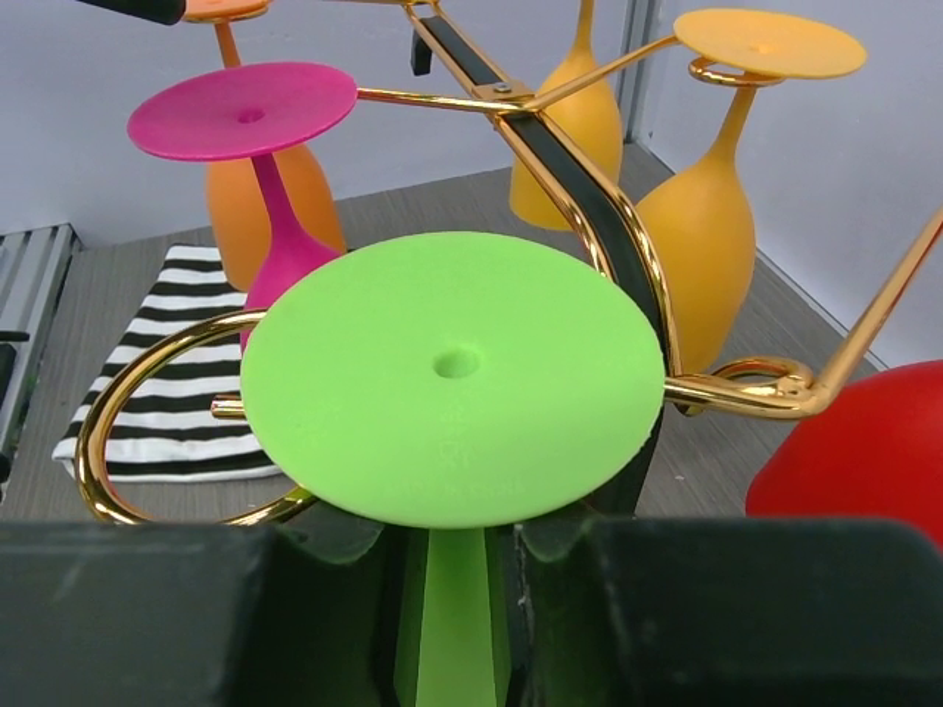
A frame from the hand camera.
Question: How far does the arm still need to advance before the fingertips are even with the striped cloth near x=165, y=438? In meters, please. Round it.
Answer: ~0.16 m

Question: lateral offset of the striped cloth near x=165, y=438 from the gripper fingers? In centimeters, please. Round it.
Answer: left 23 cm

